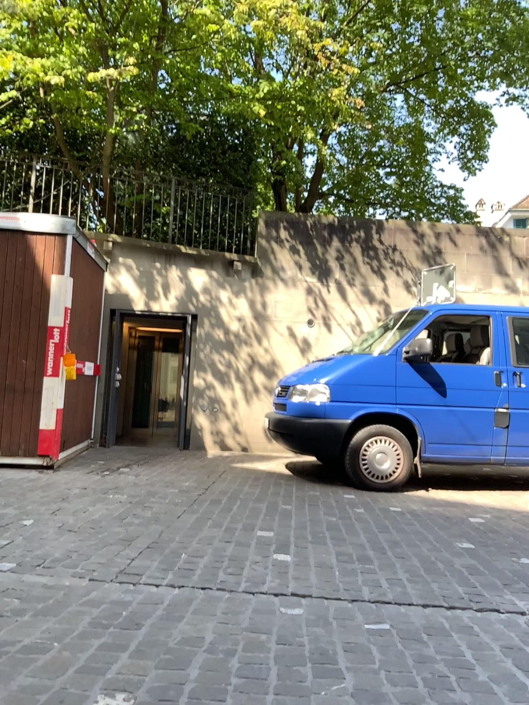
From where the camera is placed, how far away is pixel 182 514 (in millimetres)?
3984

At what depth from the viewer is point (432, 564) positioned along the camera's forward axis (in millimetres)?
3170

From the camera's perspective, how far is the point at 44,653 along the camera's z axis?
178 centimetres

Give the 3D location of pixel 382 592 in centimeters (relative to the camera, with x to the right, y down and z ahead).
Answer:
(53, 108, 265)

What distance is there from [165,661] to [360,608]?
944mm

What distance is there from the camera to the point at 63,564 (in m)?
2.77

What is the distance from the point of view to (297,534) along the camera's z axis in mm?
3639

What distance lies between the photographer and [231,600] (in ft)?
7.90

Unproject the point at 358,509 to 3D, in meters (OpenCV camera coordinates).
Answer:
(0.69, 1.19, 4.41)

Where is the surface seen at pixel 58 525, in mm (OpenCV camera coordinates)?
(-1230, 1040, 3498)

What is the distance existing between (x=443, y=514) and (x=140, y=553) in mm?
2371

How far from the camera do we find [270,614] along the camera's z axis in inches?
88.6

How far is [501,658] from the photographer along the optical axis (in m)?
1.94

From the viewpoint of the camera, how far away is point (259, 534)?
141 inches
